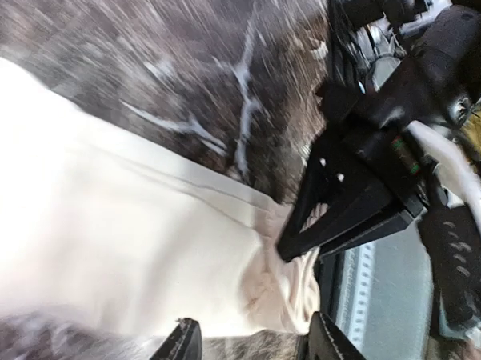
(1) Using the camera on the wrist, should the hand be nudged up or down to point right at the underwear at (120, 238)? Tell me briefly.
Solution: Up, as the camera sees it.
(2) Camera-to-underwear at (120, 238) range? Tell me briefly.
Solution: 12.5 cm or so.
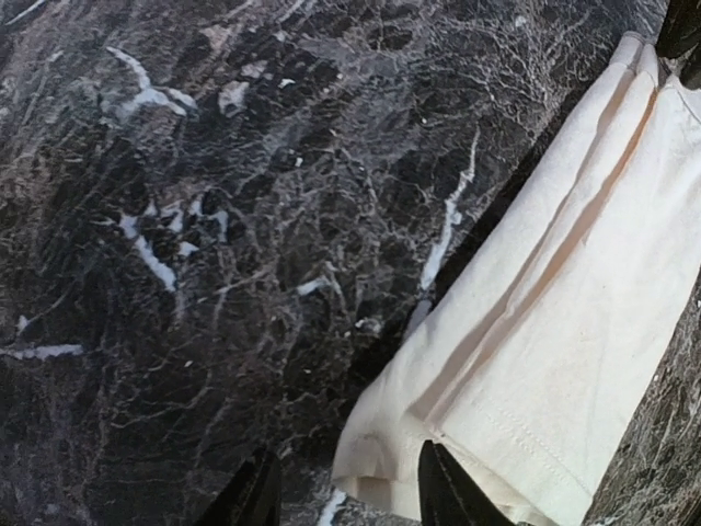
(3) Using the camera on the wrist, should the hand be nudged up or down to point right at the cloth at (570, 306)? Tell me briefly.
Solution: Up, as the camera sees it.
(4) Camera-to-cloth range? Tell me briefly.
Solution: 10.8 cm or so.
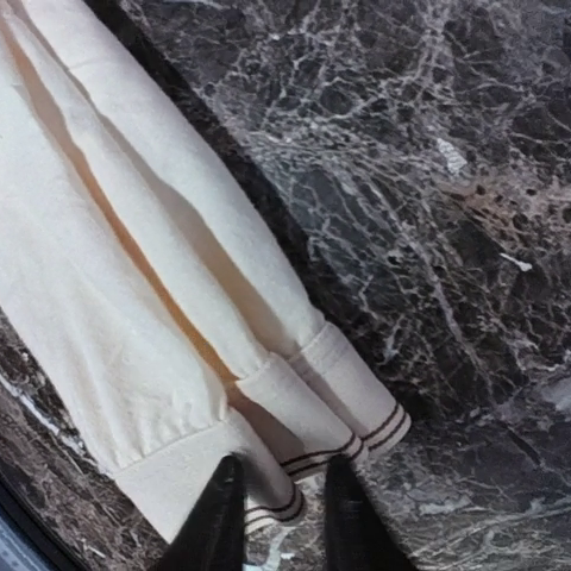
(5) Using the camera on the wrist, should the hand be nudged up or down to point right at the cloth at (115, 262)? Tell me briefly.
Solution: Up, as the camera sees it.
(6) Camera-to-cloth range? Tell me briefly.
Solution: 9.5 cm or so.
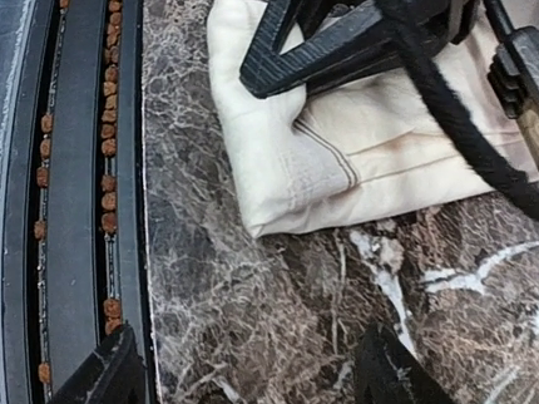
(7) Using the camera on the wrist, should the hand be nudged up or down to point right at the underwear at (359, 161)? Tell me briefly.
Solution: Up, as the camera sees it.
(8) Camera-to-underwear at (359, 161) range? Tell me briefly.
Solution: 16.4 cm or so.
